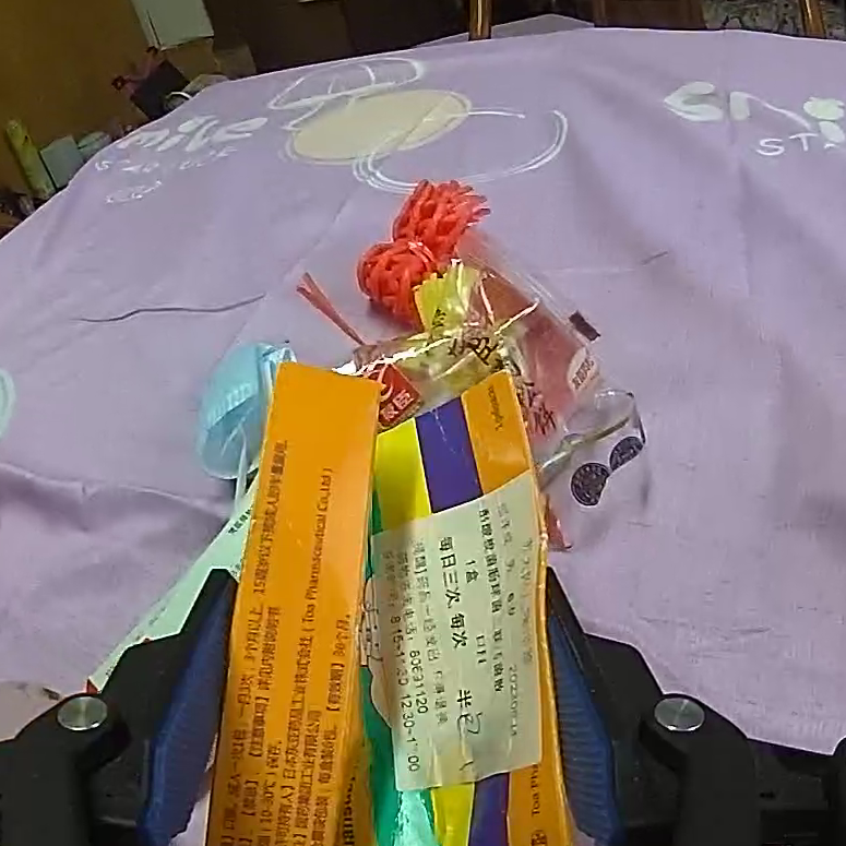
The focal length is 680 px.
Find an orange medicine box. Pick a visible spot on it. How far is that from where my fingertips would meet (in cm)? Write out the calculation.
Where the fingertips would meet: at (390, 602), depth ≈ 12.9 cm
Orange medicine box: at (286, 739), depth ≈ 9.4 cm
Forward = object depth - fingertip depth = 9.4 - 12.9 = -3.5 cm
Right of the fingertips ≈ -1.6 cm
Down from the fingertips ≈ 1.3 cm
Total distance = √(forward² + right² + down²) = √((-3.5)² + (-1.6)² + 1.3²) = 4.1 cm
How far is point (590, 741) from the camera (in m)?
0.079
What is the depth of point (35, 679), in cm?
19.8
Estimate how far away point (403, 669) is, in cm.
11.0
